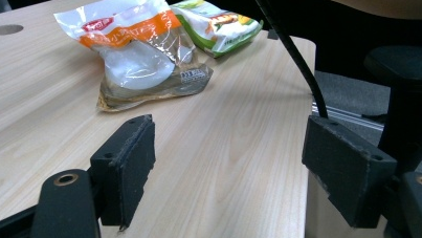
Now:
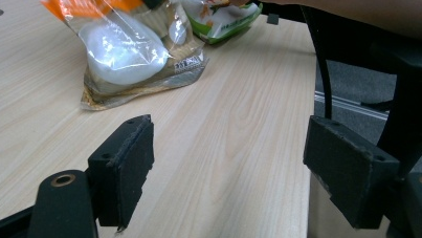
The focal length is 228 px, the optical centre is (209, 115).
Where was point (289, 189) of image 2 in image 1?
[288, 190]
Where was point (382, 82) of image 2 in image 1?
[382, 94]
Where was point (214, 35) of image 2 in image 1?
[218, 49]
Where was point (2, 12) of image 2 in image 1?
[22, 27]
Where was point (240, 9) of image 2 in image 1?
[242, 26]
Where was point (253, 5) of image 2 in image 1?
[255, 22]
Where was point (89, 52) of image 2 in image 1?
[106, 65]
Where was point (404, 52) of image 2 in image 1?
[395, 66]
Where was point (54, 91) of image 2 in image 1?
[72, 100]
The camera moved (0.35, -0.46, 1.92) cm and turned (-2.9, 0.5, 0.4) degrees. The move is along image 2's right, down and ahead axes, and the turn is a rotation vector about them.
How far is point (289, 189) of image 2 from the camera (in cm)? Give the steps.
In image 1: (288, 190)
Lens distortion: small
Corrected for the turn = (288, 190) rotated by (2.9, -0.5, -0.4) degrees = (285, 177)
Shift in y = 177 - 189 = -12 px
Pixels from centre = 177 - 115 = 62 px
Depth = (focal length * move down - pixels from centre * move ahead) / shift = (228 * (-0.46) - 62 * 1.92) / (-12) = (-104.88 - 119.04) / (-12) = -223.92 / (-12) = 18.7 cm
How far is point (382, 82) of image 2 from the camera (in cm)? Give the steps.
In image 1: (382, 94)
Lens distortion: small
Corrected for the turn = (382, 94) rotated by (2.9, -0.5, -0.4) degrees = (380, 81)
Shift in x = 380 - 382 = -2 px, too small to triangulate
Depth: about 147.9 cm
